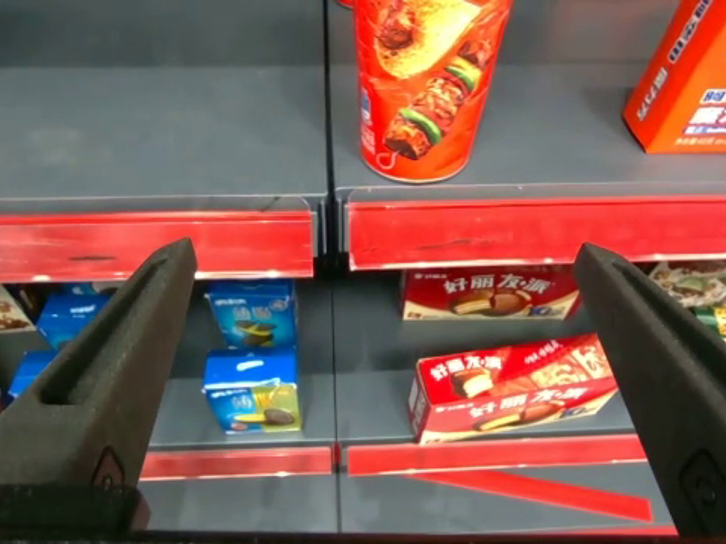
[INFO] point <539, 484> distance from viewpoint: 61.1 cm
[INFO] estimated depth of point <555, 307>: 61.8 cm
[INFO] camera range to point <545, 470>: 61.0 cm
